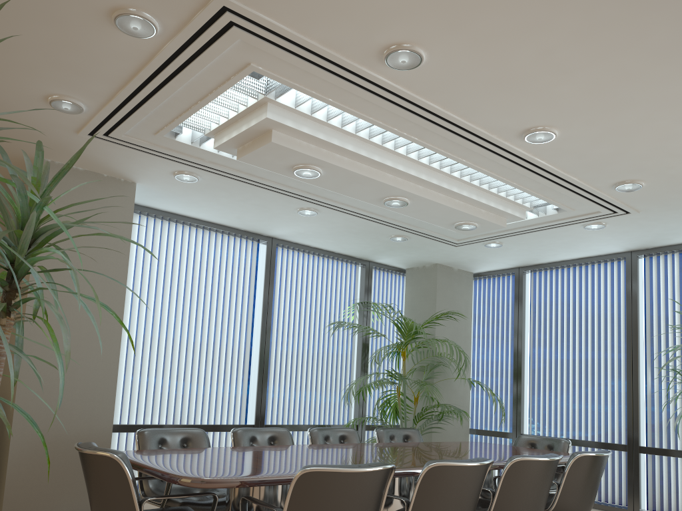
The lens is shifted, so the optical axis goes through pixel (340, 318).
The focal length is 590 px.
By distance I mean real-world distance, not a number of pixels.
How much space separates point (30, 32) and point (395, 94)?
2036 mm

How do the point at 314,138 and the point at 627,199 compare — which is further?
the point at 627,199

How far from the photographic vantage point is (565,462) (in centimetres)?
523

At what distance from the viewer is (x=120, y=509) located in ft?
10.3

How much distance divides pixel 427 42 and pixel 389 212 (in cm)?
293

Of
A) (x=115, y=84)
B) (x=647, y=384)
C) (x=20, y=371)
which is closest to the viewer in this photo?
(x=115, y=84)

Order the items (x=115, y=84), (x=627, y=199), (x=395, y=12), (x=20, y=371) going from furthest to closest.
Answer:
1. (x=627, y=199)
2. (x=20, y=371)
3. (x=115, y=84)
4. (x=395, y=12)

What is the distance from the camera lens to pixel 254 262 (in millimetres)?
7111

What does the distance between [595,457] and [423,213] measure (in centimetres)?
249

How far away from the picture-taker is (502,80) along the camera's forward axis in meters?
3.35

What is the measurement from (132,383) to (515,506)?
13.2 feet

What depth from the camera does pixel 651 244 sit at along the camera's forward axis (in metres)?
6.61

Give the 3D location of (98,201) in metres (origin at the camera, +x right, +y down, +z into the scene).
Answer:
(-2.15, -1.04, 5.21)

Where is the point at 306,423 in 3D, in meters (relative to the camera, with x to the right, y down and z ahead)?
(-0.44, 1.34, 7.45)

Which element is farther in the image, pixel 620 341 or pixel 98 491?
pixel 620 341

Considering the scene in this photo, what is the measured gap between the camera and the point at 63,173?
4.51 feet

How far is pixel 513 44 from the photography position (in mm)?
3006

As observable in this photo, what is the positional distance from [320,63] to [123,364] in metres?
3.97

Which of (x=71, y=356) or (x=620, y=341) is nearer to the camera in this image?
(x=71, y=356)

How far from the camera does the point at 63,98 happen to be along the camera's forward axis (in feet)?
12.5

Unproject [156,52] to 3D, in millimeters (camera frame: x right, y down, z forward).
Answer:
(-1018, -1470, 3247)

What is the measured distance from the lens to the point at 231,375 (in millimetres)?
6857

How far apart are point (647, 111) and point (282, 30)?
2.29m
